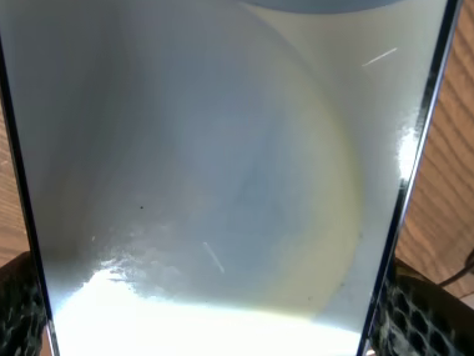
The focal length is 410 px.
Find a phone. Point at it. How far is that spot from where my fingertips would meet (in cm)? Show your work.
Where the fingertips would meet: pixel (212, 275), depth ≈ 9.5 cm
Phone: pixel (216, 118), depth ≈ 7.2 cm
Forward = object depth - fingertip depth = 7.2 - 9.5 = -2.3 cm
Right of the fingertips ≈ 0.1 cm
Down from the fingertips ≈ -3.6 cm
Total distance = sqrt(forward^2 + right^2 + down^2) = sqrt((-2.3)^2 + 0.1^2 + (-3.6)^2) = 4.3 cm
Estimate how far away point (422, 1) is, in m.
0.063
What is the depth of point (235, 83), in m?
0.070
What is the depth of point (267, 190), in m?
0.077
